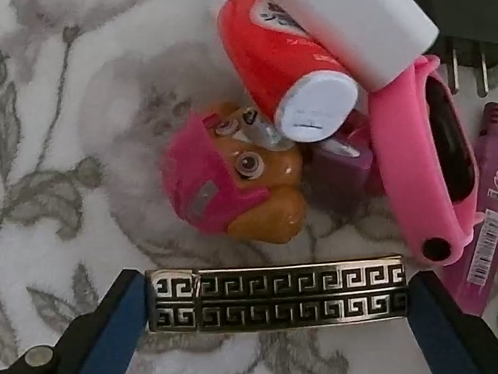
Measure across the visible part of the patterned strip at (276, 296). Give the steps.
Physical span ≈ 1.9 cm
Edges: (275, 266), (279, 329)
Apparent span = √((279 − 275)² + (329 − 266)²) = 63 px
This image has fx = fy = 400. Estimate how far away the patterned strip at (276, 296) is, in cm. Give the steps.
Distance from the camera = focal length × physical span / apparent span = 400 × 1.9 / 63 = 12.1 cm
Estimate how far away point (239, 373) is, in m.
0.126
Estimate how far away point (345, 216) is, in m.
0.136
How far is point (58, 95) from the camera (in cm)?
13.6
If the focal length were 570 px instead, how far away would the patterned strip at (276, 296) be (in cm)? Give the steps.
Distance from the camera = focal length × physical span / apparent span = 570 × 1.9 / 63 = 17.2 cm
